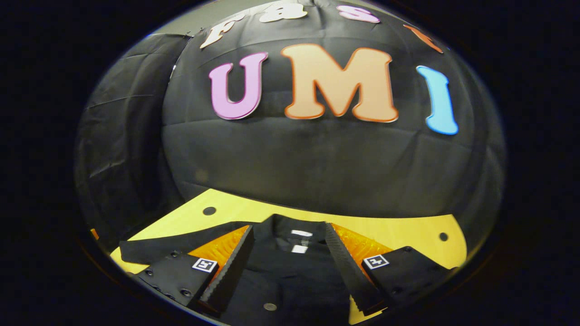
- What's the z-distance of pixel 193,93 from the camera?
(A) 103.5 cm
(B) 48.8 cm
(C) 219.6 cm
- B
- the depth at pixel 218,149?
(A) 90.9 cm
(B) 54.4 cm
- B
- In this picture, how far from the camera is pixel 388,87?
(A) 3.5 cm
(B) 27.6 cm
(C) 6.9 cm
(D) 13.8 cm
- B
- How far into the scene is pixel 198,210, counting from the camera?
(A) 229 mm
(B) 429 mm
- B
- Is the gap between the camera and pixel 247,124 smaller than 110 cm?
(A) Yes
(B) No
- A
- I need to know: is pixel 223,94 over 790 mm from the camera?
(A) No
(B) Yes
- A
